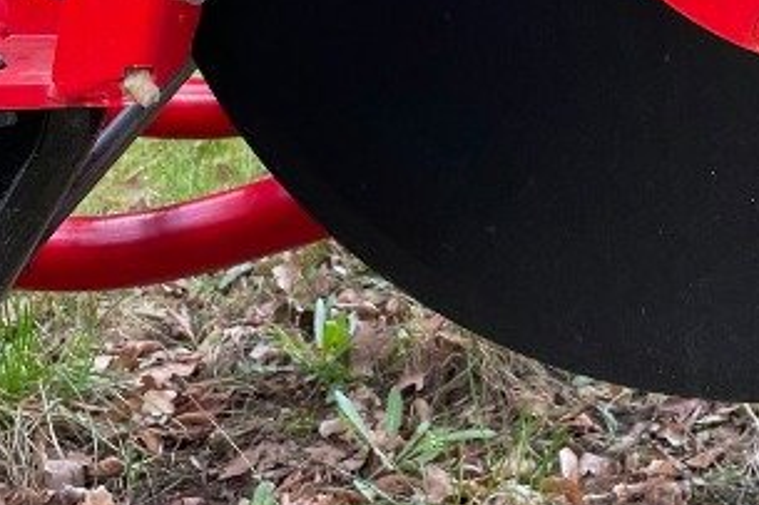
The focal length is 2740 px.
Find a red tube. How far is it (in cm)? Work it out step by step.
Pixel: (172, 240)
Opposite edges: (21, 277), (307, 212)
Span in pixels = sqrt((307 - 21)^2 + (277 - 212)^2) = 293 px
Physical span: about 18.5 cm
Distance = focal length * physical span / span in pixels = 2740 * 18.5 / 293 = 173.0 cm
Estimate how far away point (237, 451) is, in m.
2.052
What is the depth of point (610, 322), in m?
1.467
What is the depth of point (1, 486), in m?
1.973
